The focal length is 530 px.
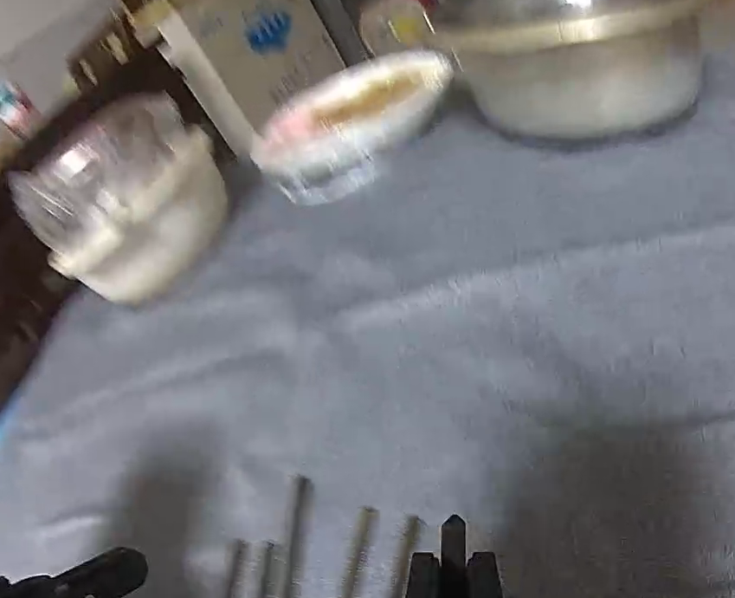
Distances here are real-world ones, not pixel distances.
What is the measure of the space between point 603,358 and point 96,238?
379 millimetres

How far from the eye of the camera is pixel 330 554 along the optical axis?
20.2 centimetres

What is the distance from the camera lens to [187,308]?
0.407 metres

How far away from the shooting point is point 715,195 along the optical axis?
0.820 ft

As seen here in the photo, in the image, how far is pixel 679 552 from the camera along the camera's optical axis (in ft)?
0.460

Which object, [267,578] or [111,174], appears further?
[111,174]

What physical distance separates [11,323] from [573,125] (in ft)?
1.993

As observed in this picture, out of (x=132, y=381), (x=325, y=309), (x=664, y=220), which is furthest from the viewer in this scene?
(x=132, y=381)

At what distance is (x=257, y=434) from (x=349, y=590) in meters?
0.108

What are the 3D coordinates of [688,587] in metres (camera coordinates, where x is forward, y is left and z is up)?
(0.130, -0.104, -0.089)

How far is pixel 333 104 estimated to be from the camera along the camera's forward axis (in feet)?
1.744

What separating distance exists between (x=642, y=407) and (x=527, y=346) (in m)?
0.062

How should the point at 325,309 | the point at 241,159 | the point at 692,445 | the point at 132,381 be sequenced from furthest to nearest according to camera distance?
1. the point at 241,159
2. the point at 132,381
3. the point at 325,309
4. the point at 692,445

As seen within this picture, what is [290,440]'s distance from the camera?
25.7 cm

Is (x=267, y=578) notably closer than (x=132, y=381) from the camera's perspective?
Yes

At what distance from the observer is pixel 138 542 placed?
0.259 m

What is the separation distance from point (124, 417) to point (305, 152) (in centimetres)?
25.3

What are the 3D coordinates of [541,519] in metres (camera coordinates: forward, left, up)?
(0.172, -0.062, -0.078)

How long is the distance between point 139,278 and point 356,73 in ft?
1.036

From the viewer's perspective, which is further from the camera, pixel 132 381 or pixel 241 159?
pixel 241 159

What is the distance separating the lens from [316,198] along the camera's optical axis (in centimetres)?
42.9

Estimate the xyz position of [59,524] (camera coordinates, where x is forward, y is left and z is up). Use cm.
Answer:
(31.0, 22.7, -14.2)

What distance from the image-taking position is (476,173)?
1.163 feet
